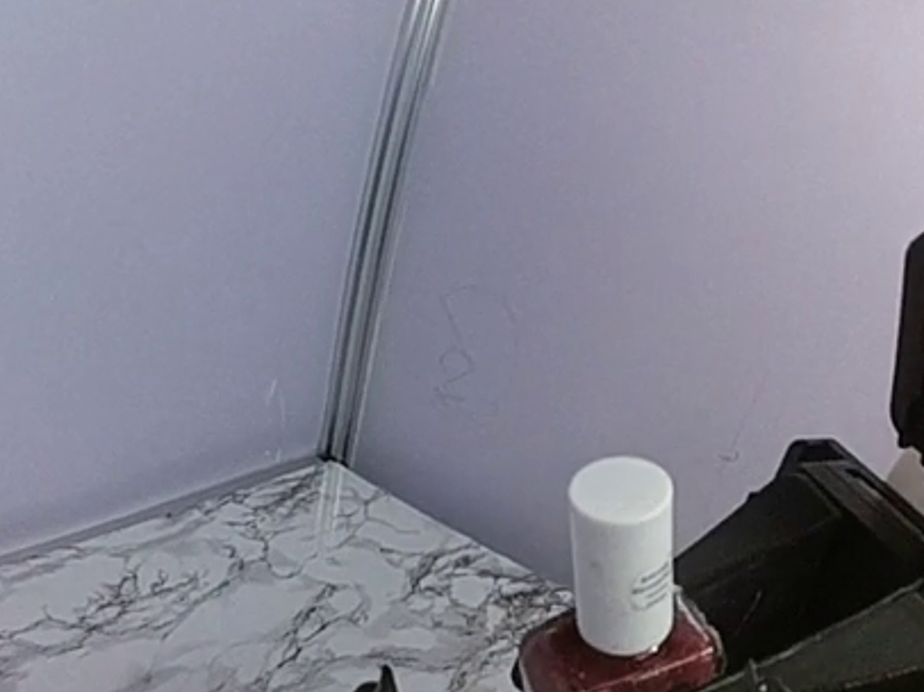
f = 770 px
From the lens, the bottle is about five inches away.
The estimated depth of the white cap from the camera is four inches.
